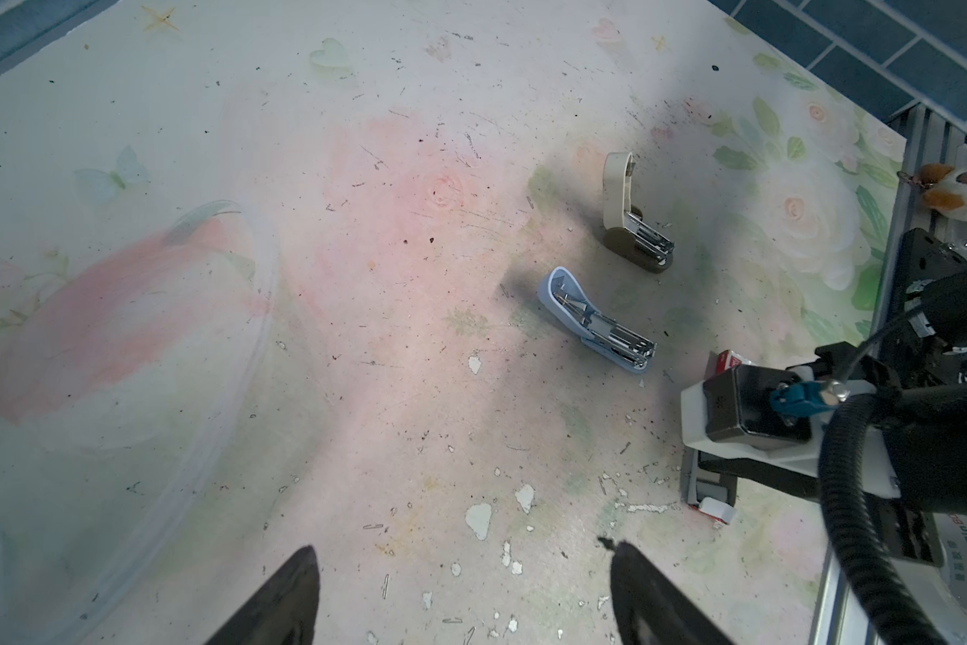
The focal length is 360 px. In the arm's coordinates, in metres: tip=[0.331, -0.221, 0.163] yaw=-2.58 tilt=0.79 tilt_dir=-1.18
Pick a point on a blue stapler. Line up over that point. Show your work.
Blue stapler: at (596, 320)
Spot straight below the gripper: (420, 510)
Error right in the picture: about 0.129 m
Error up in the picture: about 0.124 m
Picture right, in the arm's axes = (cos(yaw), sin(yaw)) = (cos(-2.58), sin(-2.58)) = (-0.846, -0.533)
Picture up, in the arm's axes = (-sin(yaw), cos(yaw)) = (0.533, -0.846)
Move = error right * picture right + error up * picture up = 0.129 * (-0.846, -0.533) + 0.124 * (0.533, -0.846) = (-0.043, -0.174) m
Target = tip + move = (0.331, -0.221) + (-0.043, -0.174) = (0.288, -0.395) m
Length of the move = sqrt((-0.043)^2 + (-0.174)^2) = 0.179 m
Lined up before the move (within 0.02 m)? 0.179 >= 0.02, so no
